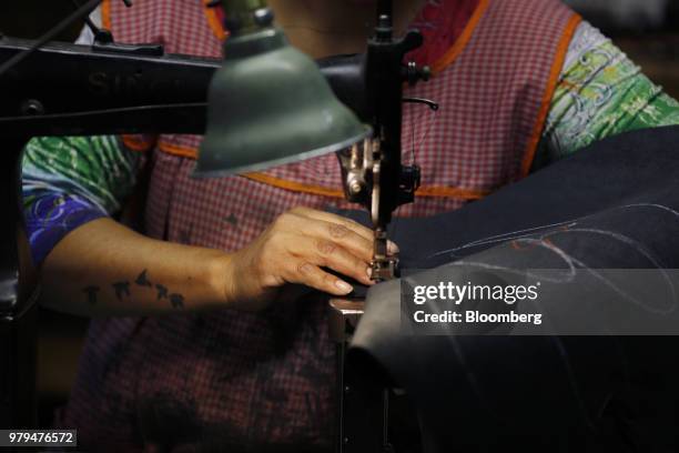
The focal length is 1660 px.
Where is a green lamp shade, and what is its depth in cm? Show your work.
Pixel: (271, 110)
Opposite edges: (209, 119), (335, 99)
Size in the image = sqrt((335 - 209)**2 + (119 - 99)**2) = 128 px
Real size ~ 11.0 cm
Depth = focal length * real size / size in the image = 1660 * 11.0 / 128 = 142.7 cm
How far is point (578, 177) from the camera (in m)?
1.887
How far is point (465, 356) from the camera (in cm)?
148.3
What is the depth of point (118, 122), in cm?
169.1
